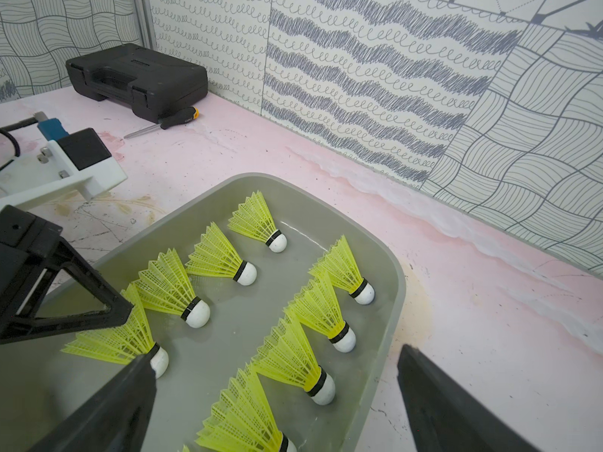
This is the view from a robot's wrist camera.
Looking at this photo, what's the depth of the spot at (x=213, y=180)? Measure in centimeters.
42.3 cm
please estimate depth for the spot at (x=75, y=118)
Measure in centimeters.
45.3 cm
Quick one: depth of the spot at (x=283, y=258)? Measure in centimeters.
34.9 cm
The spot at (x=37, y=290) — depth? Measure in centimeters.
14.8 cm
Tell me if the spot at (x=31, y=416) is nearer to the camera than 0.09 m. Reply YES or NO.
NO
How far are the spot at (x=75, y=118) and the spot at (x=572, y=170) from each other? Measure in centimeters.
88.1 cm
